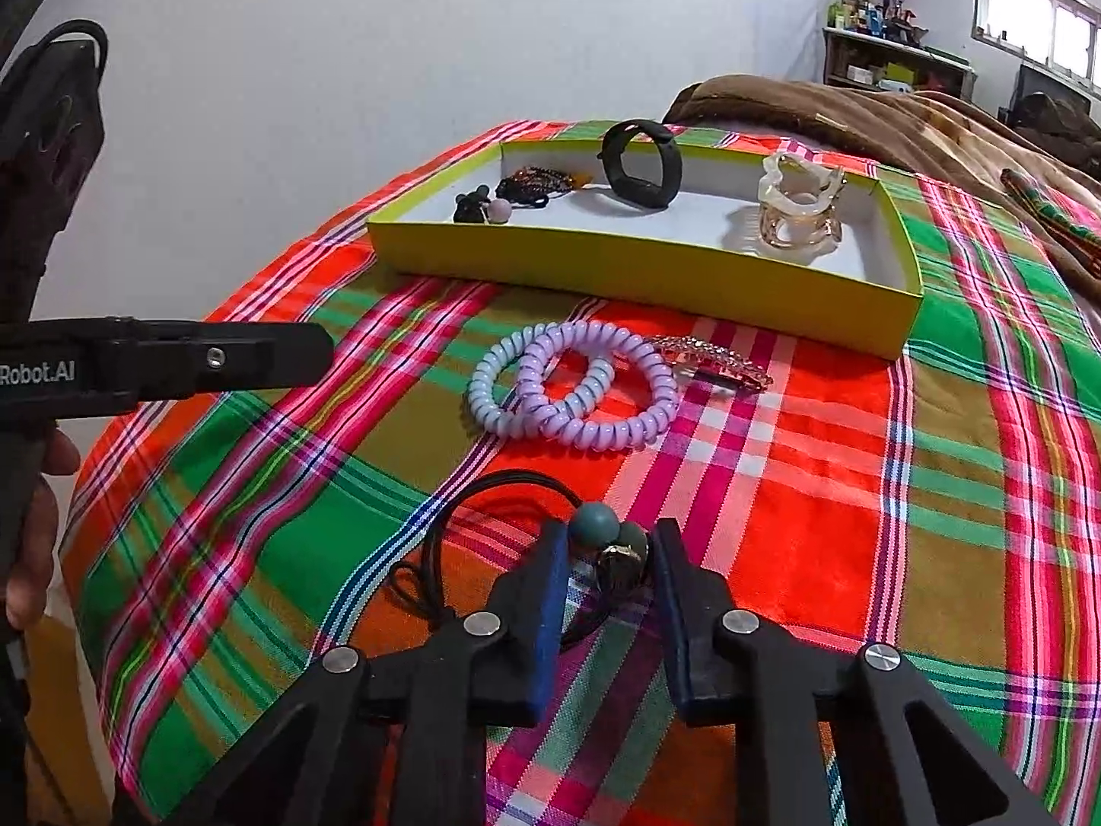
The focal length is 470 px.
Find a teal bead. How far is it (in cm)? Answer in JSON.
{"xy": [593, 525], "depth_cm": 11.9}
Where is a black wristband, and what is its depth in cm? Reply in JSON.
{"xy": [640, 192], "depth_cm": 26.8}
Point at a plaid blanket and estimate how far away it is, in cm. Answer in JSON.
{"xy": [953, 502], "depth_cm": 12.5}
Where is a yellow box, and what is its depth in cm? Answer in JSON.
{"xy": [699, 257], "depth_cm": 17.2}
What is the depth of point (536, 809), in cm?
7.9
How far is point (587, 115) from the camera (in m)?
1.05
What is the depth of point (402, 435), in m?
0.16
